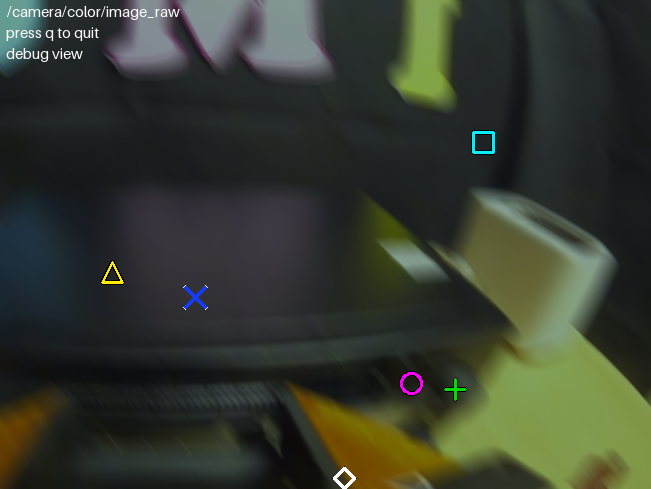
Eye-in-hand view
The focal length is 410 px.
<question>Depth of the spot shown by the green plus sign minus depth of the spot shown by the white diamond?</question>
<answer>About 4.4 inches.</answer>
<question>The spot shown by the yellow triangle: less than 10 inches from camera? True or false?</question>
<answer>True.</answer>
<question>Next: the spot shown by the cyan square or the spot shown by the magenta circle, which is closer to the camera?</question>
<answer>The spot shown by the magenta circle.</answer>
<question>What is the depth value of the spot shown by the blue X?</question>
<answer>About 7.1 inches.</answer>
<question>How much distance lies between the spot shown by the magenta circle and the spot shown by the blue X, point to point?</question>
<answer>About 4.7 inches.</answer>
